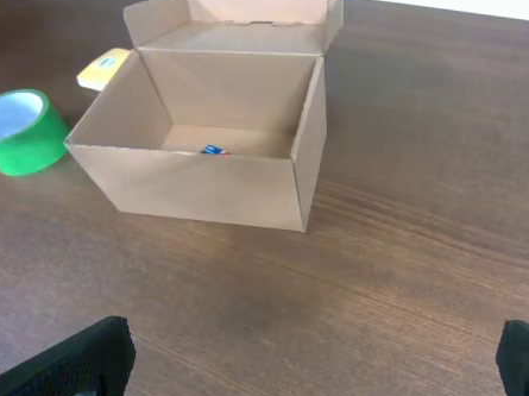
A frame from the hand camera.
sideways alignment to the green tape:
31 cm left
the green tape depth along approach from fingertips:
31 cm
